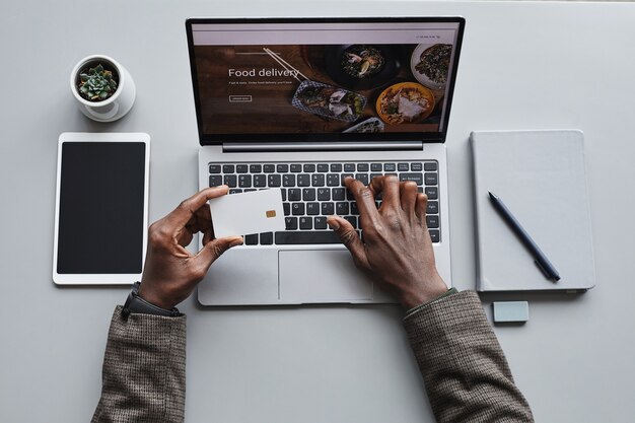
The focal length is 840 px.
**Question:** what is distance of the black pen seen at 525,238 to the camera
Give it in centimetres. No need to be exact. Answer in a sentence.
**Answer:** The scene depth at the black pen seen at 525,238 is 105cm.

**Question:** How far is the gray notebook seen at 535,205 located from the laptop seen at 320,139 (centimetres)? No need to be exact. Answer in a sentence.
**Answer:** The real-world distance between the gray notebook seen at 535,205 and the laptop seen at 320,139 is approximately 28cm.

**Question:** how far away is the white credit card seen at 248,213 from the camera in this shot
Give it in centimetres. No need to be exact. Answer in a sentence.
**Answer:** The estimated depth of the white credit card seen at 248,213 from the camera is 101cm.

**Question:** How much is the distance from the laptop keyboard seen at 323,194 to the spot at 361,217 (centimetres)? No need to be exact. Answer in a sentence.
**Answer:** The segment joining the laptop keyboard seen at 323,194 and the spot at 361,217 has a length of 6cm.

